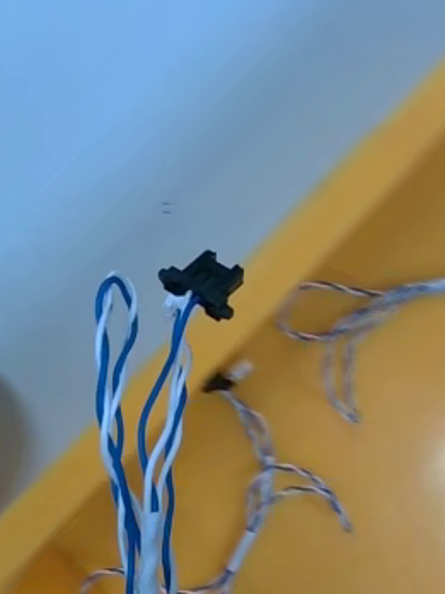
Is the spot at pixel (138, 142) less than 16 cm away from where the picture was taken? No
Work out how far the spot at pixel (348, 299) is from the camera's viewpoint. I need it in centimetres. Around 28.4 cm
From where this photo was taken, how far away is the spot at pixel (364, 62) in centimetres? Around 28.8 cm
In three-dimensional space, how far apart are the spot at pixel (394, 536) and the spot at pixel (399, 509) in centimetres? Around 1.2 cm
